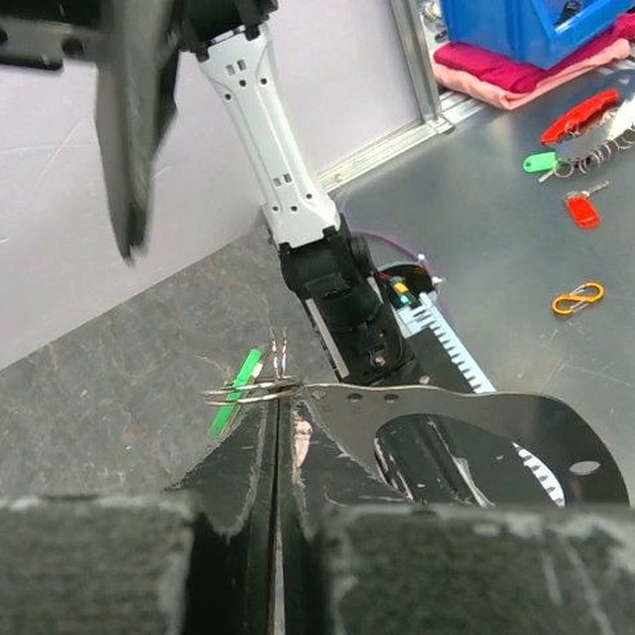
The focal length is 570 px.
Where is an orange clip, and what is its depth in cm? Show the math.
Position in the image: (580, 298)
Edges: (553, 311), (603, 286)
Size in pixels = sqrt((603 - 553)^2 + (311 - 286)^2) = 56 px
Real size ≈ 5.5 cm
Distance = focal length * real size / size in pixels = 570 * 5.5 / 56 = 56.0 cm
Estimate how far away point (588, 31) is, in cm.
76.0
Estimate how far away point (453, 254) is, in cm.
68.0
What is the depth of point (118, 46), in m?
0.117
